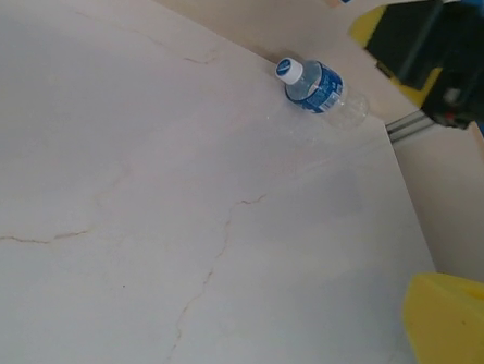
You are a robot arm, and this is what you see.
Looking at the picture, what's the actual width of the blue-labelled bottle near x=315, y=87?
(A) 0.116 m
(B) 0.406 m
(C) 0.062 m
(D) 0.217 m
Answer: (C)
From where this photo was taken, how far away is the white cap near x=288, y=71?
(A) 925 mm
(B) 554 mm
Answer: (B)
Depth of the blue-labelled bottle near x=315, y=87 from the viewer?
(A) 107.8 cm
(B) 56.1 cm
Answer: (B)
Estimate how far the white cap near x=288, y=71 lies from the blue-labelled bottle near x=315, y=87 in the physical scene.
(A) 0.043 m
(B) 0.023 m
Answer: (A)
